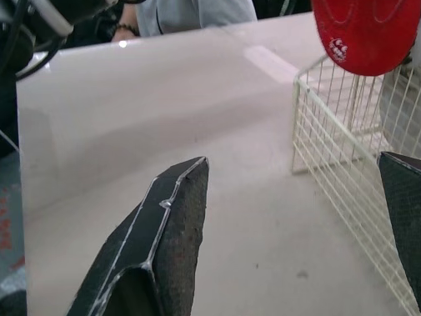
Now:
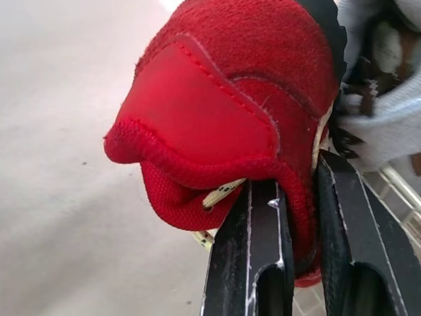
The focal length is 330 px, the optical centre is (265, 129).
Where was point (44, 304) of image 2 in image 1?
hidden
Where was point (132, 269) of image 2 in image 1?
[231, 204]
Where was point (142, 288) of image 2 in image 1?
[239, 216]
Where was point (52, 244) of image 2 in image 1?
hidden
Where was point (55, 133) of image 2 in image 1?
[172, 123]
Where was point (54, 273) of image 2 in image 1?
hidden
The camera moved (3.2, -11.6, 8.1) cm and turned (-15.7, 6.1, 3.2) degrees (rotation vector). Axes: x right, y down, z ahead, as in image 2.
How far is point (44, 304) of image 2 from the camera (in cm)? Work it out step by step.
Match in image 1: hidden, so can't triangulate
Estimated depth ≈ 22.2 cm
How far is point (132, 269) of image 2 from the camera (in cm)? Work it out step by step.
Match in image 1: (231, 204)
Lens distortion: small
With the camera's turn undone = (231, 204) rotated by (15.7, -6.1, -3.2) degrees = (198, 115)
Parallax in y = 115 - 269 = -154 px
Pixels from centre = 115 - 129 = -14 px
Depth = (focal length * move down - pixels from centre * move ahead) / parallax = (330 * (-11.6) - (-14) * 8.1) / (-154) = (-3828 - (-113.4)) / (-154) = -3714.6 / (-154) = 24.1 cm
